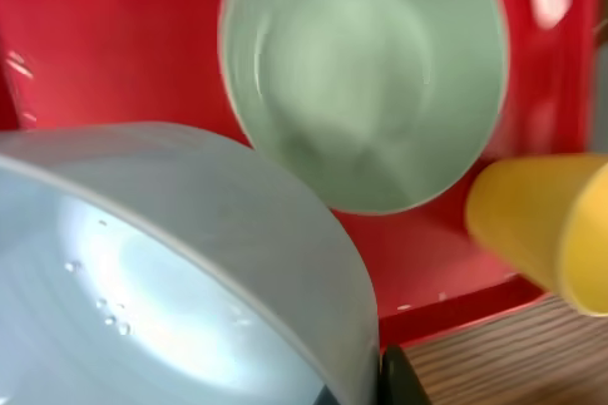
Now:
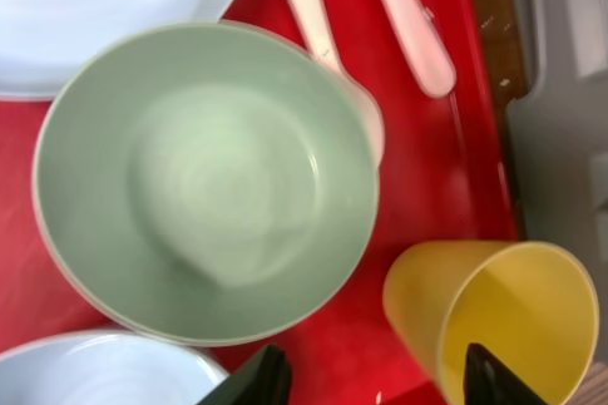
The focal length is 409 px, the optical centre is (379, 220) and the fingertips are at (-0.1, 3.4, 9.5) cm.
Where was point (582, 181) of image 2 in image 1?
out of view
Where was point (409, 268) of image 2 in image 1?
[503, 180]
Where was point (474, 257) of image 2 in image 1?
[588, 166]
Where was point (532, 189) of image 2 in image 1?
[605, 135]
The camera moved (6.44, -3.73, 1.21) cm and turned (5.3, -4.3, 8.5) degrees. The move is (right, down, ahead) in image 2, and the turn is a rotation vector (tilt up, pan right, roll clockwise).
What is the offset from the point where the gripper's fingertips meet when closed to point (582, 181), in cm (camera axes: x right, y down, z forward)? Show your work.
Match in image 1: out of view, so can't triangulate
Estimated depth ≈ 21.0 cm
Right of the camera = (x − centre x) × depth / focal length = (582 − 379) × 21.0 / 409 = 10.4 cm
Down from the camera = (y − centre y) × depth / focal length = (181 − 220) × 21.0 / 409 = -2.0 cm
From the fingertips = (right, down, depth) − fingertips = (10.4, -2.0, 21.0) − (-0.1, 3.4, 9.5) = (10.5, -5.4, 11.5) cm
If I closed now, would that point be between the fingertips? no
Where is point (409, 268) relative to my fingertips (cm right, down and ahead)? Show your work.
Match in image 1: (503, 180)
Lens distortion: small
Without the rotation = (503, 180) rotated by (-5.3, 4.3, -8.5) degrees = (532, 197)
Parallax in x = 532 − 409 = 123 px
Pixels from centre = 532 − 379 = 153 px
Depth = (focal length × move right − pixels from centre × move ahead) / parallax = (409 × 6.44 − 153 × 1.21) / 123 = (2633.96 − 185.13) / 123 = 2448.83 / 123 = 19.9 cm
Right of the camera = (x − centre x) × depth / focal length = (409 − 379) × 19.9 / 409 = 1.5 cm
Down from the camera = (y − centre y) × depth / focal length = (268 − 220) × 19.9 / 409 = 2.3 cm
From the fingertips = (right, down, depth) − fingertips = (1.5, 2.3, 19.9) − (-0.1, 3.4, 9.5) = (1.6, -1.1, 10.4) cm
If I closed now, would that point be between the fingertips? no
